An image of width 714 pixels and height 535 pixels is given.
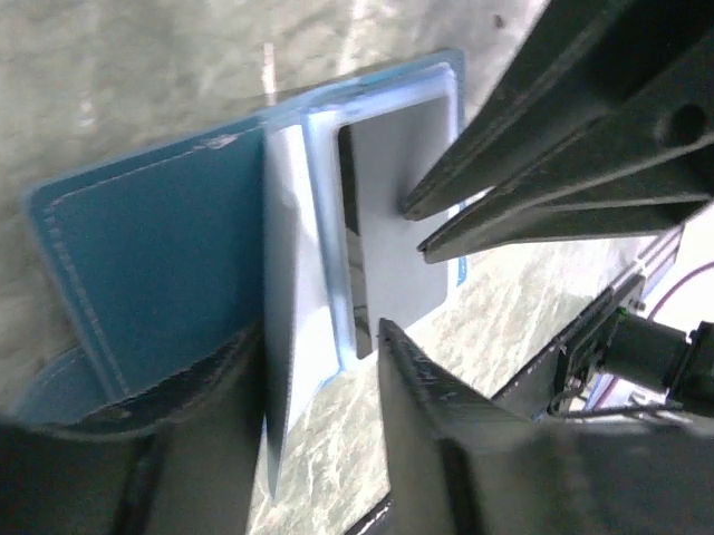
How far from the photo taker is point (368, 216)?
15.9 cm

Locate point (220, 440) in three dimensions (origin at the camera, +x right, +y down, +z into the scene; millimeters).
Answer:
(-24, 31, 84)

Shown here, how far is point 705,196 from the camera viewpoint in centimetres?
12.9

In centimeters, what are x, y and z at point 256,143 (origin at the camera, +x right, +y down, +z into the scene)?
(-2.8, -3.4, 13.2)

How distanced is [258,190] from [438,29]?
0.095m

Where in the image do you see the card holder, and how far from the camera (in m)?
[151, 256], 0.119 m

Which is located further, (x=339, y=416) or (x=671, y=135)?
(x=339, y=416)

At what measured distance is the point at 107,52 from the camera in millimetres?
100

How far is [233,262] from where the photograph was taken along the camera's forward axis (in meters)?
0.138

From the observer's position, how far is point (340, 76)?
14.9cm

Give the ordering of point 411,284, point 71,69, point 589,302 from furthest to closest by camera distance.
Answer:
point 589,302, point 411,284, point 71,69

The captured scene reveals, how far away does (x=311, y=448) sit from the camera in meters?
0.194

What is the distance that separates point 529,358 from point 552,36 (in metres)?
0.277

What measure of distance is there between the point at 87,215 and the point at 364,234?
8.4 cm

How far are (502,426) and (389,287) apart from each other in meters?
0.111

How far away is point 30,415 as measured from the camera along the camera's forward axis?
10.9 cm

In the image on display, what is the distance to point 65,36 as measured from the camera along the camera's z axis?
94 millimetres

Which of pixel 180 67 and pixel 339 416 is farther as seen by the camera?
pixel 339 416
